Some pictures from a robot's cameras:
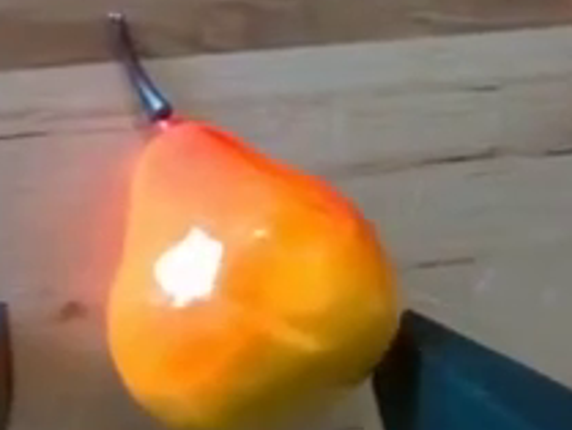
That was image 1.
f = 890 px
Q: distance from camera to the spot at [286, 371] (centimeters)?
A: About 9.0 cm.
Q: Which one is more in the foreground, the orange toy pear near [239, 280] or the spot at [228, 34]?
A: The orange toy pear near [239, 280].
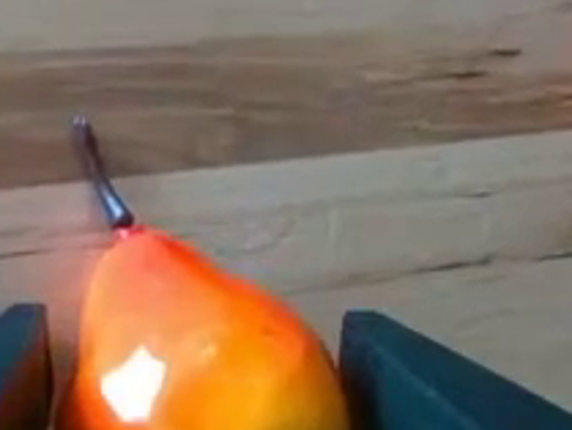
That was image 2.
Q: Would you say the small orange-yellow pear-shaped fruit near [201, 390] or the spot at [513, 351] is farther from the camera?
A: The spot at [513, 351].
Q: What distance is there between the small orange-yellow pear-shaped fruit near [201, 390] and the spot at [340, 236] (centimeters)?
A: About 4.1 cm.
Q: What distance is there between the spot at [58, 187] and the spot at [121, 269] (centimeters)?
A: About 1.5 cm.
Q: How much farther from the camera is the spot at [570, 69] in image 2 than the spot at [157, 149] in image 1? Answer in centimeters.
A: 3.5 cm.
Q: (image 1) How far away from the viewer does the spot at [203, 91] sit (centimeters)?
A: About 11.3 cm.
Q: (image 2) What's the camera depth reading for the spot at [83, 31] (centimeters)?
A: About 10.8 cm.
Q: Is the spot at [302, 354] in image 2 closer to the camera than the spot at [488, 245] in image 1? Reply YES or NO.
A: YES.
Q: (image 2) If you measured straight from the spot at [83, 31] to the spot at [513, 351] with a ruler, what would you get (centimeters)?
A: About 7.5 cm.
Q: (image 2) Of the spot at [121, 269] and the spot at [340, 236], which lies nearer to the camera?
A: The spot at [121, 269].
